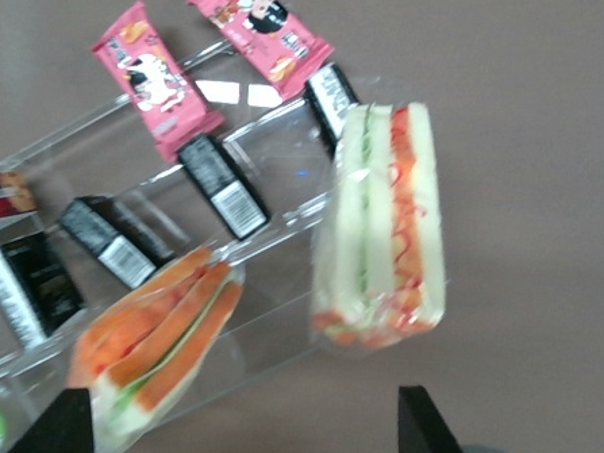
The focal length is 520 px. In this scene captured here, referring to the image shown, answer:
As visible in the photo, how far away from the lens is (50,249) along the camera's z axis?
1.254 feet

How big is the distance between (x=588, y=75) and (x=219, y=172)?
345 mm

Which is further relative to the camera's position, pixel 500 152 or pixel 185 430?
pixel 185 430

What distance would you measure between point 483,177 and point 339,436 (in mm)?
274

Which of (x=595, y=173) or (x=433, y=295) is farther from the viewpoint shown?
(x=595, y=173)

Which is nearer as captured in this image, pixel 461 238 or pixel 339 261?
pixel 339 261

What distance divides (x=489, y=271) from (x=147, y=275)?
1.000ft

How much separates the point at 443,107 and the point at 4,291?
14.98 inches

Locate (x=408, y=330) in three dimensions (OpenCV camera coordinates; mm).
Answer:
(46, 45, 230)

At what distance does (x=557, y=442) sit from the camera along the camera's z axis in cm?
49.1

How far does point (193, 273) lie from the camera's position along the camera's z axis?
1.015ft

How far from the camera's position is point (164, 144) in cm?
41.5

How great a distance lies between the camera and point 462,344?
48.5 cm

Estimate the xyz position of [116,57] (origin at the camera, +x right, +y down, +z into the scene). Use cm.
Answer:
(-14.7, -13.4, 40.4)

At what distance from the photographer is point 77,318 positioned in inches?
14.99

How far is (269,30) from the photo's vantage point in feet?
1.31

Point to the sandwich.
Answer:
[384,230]

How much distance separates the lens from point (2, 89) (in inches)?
18.65

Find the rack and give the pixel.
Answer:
[252, 254]
